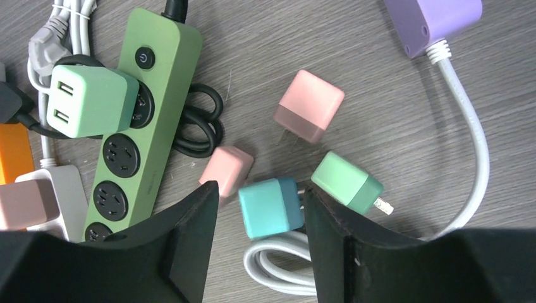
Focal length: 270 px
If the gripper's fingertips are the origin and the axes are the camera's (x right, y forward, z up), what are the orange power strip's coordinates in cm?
-26.3, 14.0, 2.1
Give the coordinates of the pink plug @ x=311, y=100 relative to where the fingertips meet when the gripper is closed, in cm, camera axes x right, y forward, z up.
3.8, 5.4, 5.8
